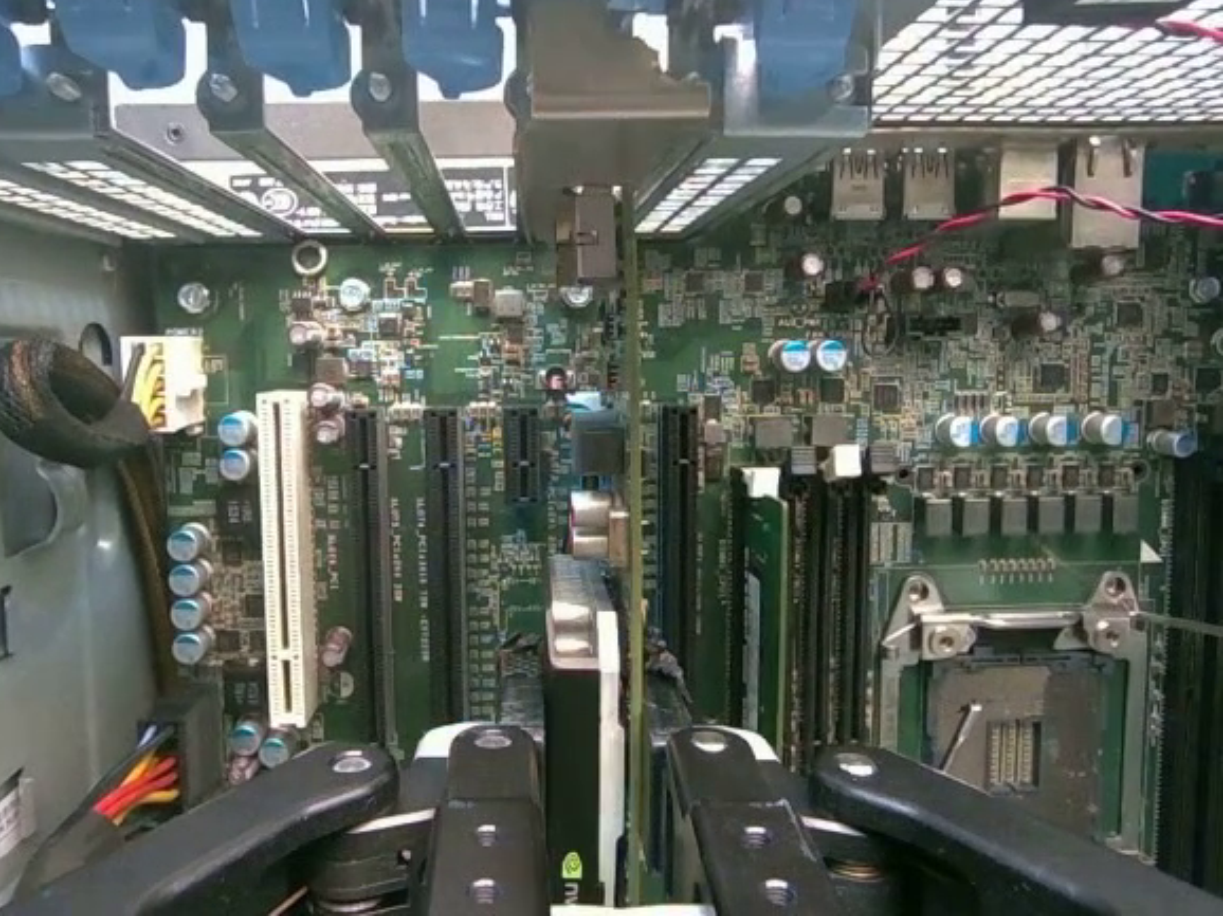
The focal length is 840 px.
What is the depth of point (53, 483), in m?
0.172
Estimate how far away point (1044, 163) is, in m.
0.193
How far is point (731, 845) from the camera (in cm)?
8.2
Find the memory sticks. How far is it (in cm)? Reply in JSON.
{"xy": [758, 578], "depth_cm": 20.8}
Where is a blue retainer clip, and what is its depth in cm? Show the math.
Position in the image: (293, 7)
Opposite edges: (238, 32), (339, 10)
Size in pixels = sqrt((339 - 238)**2 + (32 - 10)**2) = 103 px
Physical size ~ 1.2 cm
Depth = focal length * physical size / size in pixels = 840 * 1.2 / 103 = 9.8 cm
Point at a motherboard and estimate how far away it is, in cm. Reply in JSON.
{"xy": [441, 324], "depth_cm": 22.0}
